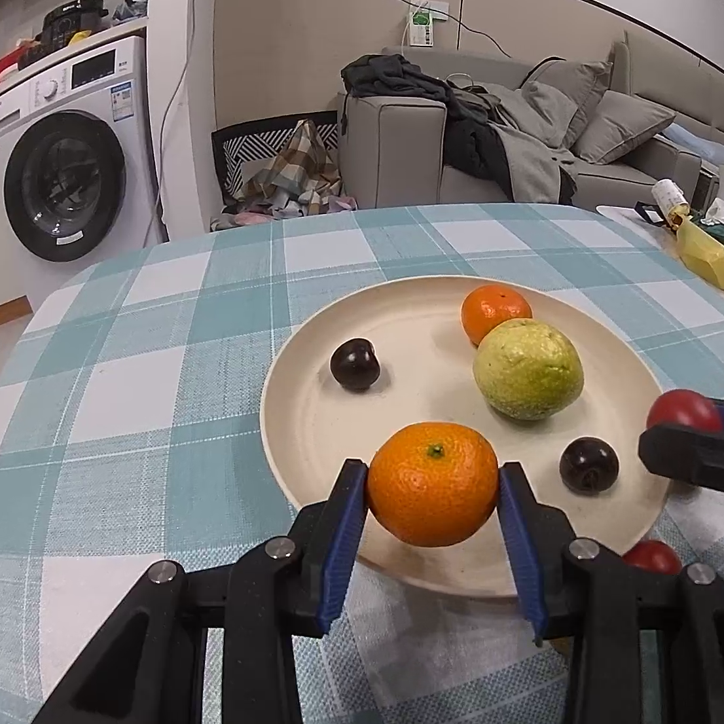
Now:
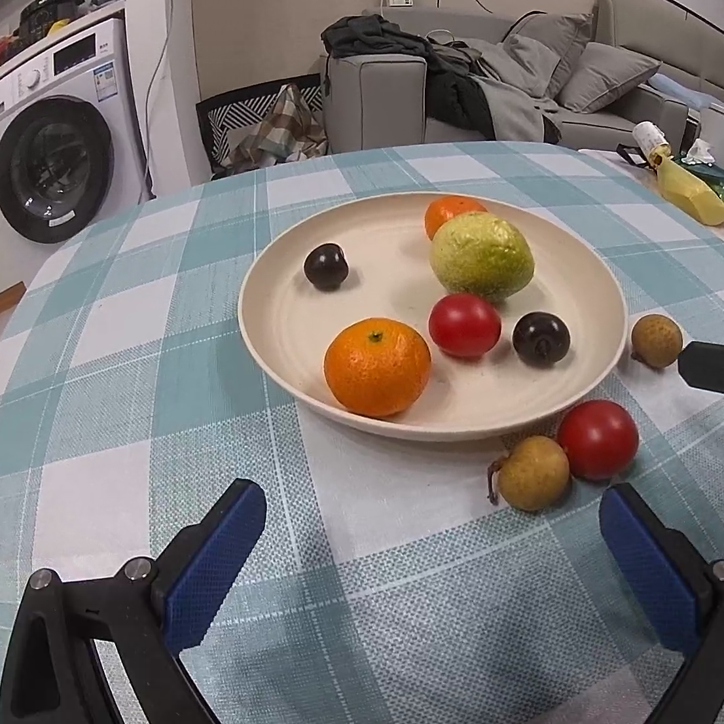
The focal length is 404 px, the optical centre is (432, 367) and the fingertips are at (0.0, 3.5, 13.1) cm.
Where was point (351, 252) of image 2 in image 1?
[382, 346]
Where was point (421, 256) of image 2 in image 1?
[457, 352]
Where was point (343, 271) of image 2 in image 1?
[374, 371]
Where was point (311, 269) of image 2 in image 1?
[338, 367]
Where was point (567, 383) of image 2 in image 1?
[619, 522]
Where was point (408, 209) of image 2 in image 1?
[442, 294]
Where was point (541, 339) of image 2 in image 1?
[591, 471]
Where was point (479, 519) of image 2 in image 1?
[523, 661]
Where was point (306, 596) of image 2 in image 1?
out of view
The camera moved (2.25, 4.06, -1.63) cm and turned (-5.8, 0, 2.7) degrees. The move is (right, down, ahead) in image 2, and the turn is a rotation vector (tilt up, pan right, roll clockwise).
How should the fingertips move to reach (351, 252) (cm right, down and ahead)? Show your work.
Same point in image 1: (382, 346)
Lens distortion: too large to triangulate
Estimated depth ~ 27.4 cm
Right of the camera ~ -5.7 cm
Down from the camera ~ -8.2 cm
Offset = (right, down, depth) - fingertips = (-5.7, -8.2, 27.4) - (0.0, 3.5, 13.1) = (-5.7, -11.7, 14.3) cm
Is that point where the fingertips would close? no
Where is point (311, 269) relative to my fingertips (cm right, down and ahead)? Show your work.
Same point in image 1: (338, 367)
Lens distortion: too large to triangulate
Estimated depth ~ 23.5 cm
Right of the camera ~ -7.4 cm
Down from the camera ~ -6.1 cm
Offset = (right, down, depth) - fingertips = (-7.4, -6.1, 23.5) - (0.0, 3.5, 13.1) = (-7.4, -9.6, 10.4) cm
Is that point where the fingertips would close? no
